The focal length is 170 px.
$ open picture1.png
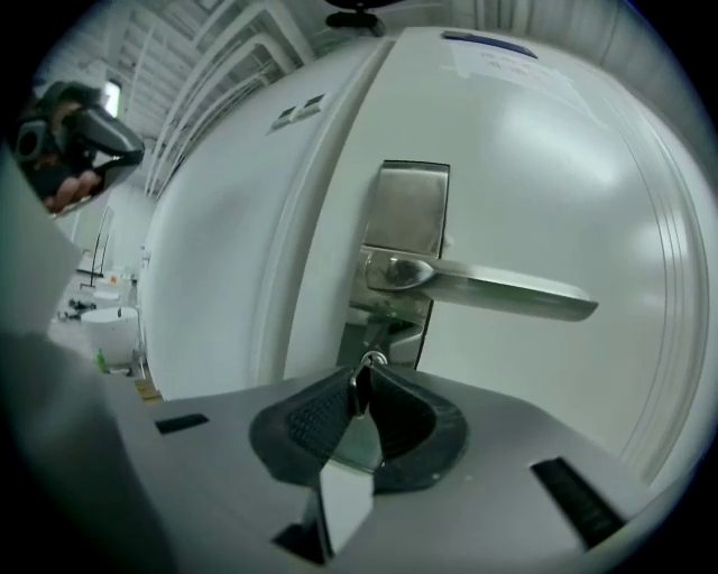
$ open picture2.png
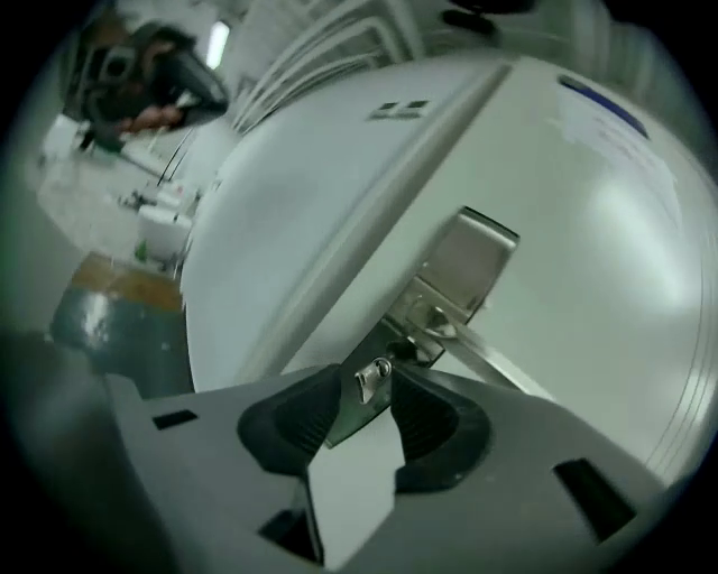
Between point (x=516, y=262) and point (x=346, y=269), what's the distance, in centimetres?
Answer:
21.4 centimetres
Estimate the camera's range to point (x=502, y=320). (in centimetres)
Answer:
13.1 centimetres
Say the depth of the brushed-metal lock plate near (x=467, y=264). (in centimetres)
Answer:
14.5 centimetres
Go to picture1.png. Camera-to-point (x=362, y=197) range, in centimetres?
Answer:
17.4 centimetres
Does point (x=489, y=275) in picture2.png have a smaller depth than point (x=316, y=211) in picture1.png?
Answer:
yes
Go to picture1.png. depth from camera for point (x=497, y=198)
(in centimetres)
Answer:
13.3 centimetres
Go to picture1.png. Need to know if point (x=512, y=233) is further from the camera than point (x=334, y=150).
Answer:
no
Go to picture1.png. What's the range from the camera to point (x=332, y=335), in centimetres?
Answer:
16.9 centimetres
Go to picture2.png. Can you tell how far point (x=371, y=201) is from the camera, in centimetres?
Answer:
26.9 centimetres
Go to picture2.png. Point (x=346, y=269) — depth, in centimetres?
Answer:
25.3 centimetres
